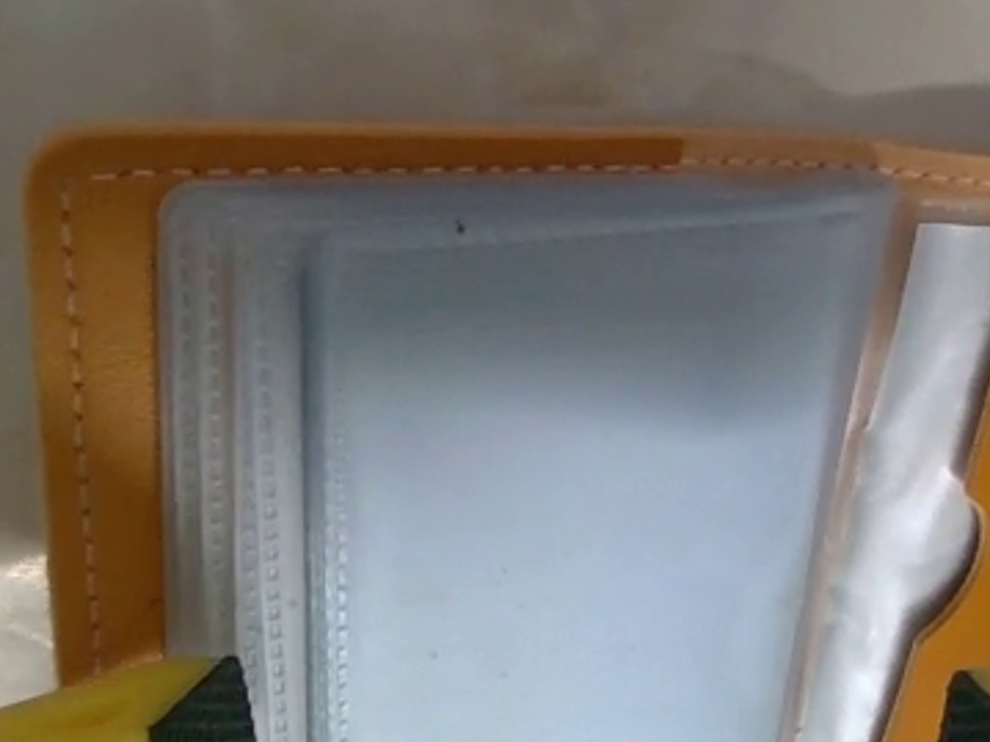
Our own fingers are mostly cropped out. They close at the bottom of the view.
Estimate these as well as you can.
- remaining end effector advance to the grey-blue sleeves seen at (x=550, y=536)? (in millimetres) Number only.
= 16
